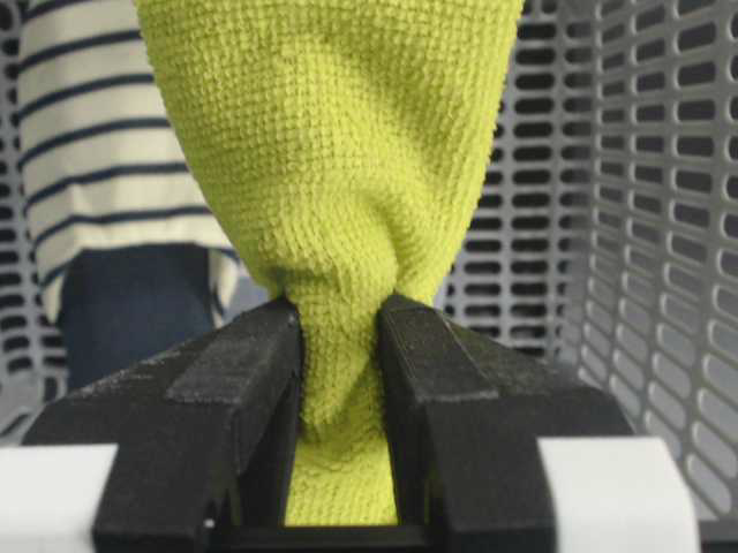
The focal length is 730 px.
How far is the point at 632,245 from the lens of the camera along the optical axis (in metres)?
0.389

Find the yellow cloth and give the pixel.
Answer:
(333, 149)

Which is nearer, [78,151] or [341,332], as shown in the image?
[341,332]

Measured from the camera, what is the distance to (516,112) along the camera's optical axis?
1.505 ft

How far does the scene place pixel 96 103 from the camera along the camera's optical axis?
0.325 metres

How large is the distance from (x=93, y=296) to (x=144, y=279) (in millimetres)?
27

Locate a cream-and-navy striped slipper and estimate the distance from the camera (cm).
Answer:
(104, 137), 32.7 cm

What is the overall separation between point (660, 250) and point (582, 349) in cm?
12.9

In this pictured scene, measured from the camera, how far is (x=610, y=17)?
38.8cm

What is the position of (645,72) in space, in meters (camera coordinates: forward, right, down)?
(0.356, 0.141, -0.097)

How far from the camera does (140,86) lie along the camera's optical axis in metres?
0.326

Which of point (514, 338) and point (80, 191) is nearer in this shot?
point (80, 191)

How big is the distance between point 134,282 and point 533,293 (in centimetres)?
27.1

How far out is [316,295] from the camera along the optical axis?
0.460ft

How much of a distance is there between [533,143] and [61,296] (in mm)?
284

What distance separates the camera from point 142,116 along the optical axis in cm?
32.7

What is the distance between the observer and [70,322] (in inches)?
14.65

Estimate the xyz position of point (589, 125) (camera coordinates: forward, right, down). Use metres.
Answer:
(0.431, 0.138, -0.086)

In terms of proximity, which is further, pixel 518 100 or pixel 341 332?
pixel 518 100
